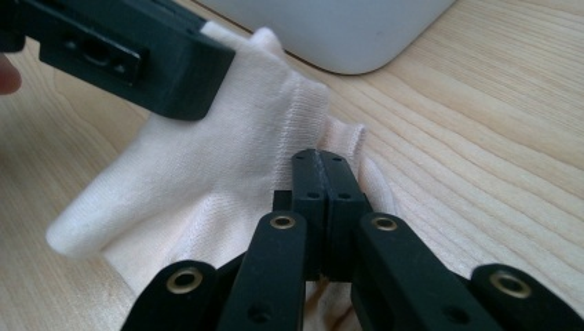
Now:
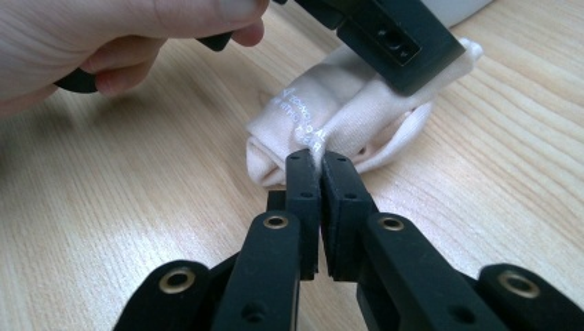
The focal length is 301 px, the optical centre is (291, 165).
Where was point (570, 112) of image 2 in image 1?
[520, 157]
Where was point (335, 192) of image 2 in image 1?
on the gripper
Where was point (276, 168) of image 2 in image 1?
hidden
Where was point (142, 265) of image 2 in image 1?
out of view
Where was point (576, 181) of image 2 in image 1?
[536, 247]
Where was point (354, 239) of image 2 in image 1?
on the gripper
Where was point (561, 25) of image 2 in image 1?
[498, 50]
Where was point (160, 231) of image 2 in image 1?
out of view
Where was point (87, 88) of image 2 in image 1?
out of view
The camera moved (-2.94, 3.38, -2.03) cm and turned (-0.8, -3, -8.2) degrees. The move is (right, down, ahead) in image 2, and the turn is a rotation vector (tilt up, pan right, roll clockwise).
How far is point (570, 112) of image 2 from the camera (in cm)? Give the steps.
In image 1: (520, 157)
Lens distortion: small
Without the rotation = (520, 157) rotated by (0.8, 3, 8.2) degrees = (545, 188)
Disparity in y = 188 - 112 = 76 px
Pixels from centre = 188 - 165 = 23 px
Depth = (focal length × move down - pixels from centre × move ahead) / disparity = (301 × 3.38 - 23 × (-2.03)) / 76 = (1017.38 - (-46.69)) / 76 = 1064.07 / 76 = 14.0 cm
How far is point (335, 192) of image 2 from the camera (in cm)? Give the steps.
In image 1: it moves with the camera, so can't triangulate
Estimated depth ≈ 7.5 cm
